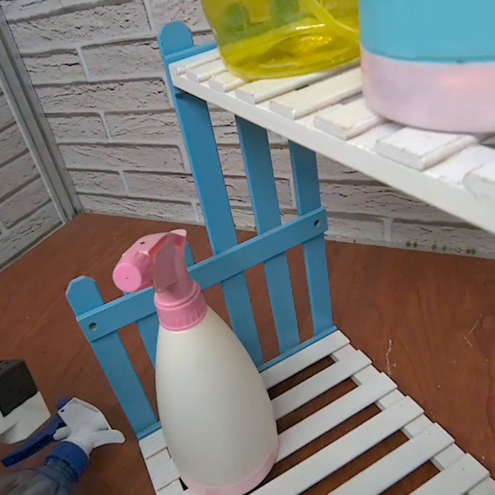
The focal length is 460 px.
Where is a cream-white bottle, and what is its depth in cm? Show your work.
Pixel: (216, 409)
Edges: (156, 377), (245, 349)
Size in the image = √((245 - 156)² + (377 - 349)²) = 93 px
Actual size ≈ 6.3 cm
Depth = focal length · actual size / size in the image = 460 · 6.3 / 93 = 31.2 cm
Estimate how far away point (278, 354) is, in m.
0.485
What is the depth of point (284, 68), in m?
0.200
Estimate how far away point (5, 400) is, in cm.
30.6
